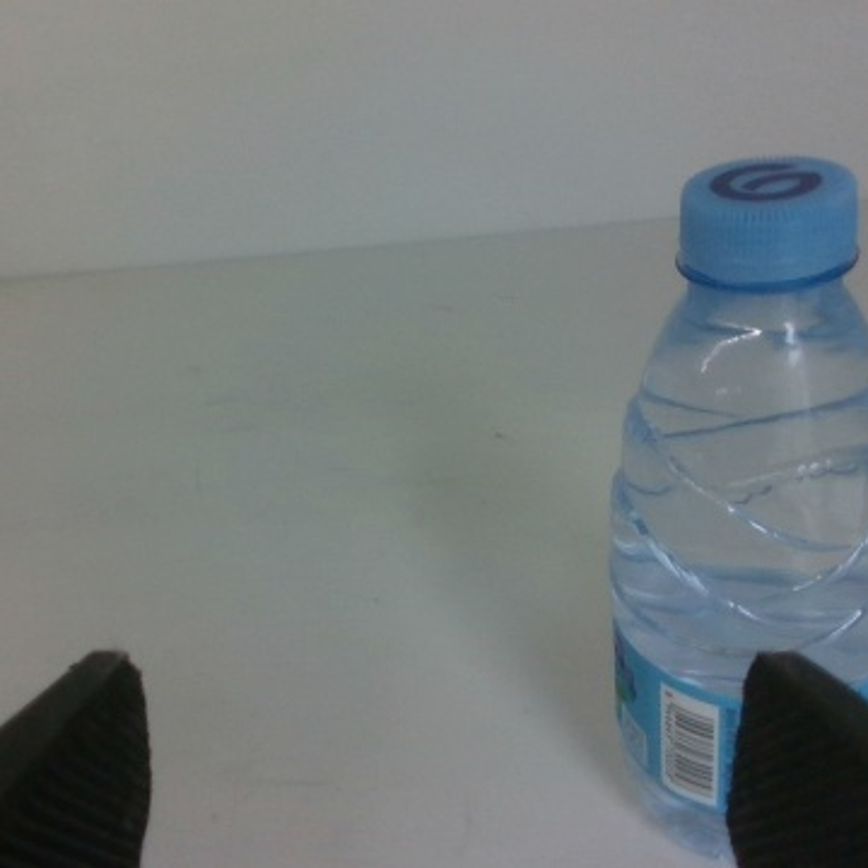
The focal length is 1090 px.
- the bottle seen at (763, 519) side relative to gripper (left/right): Right.
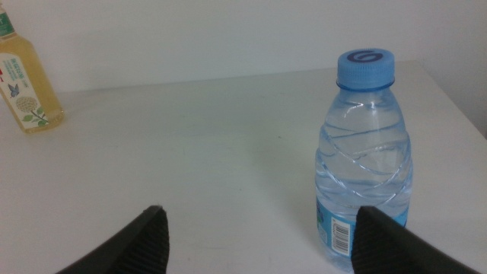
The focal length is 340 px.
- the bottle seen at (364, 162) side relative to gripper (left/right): Right.
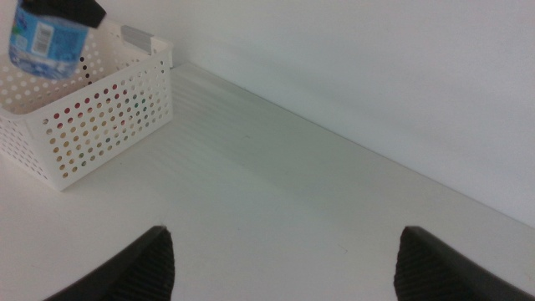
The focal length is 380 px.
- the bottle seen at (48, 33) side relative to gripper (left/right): Left.
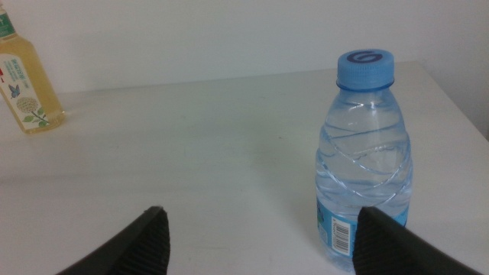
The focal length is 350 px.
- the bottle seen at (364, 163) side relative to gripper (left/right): Right.
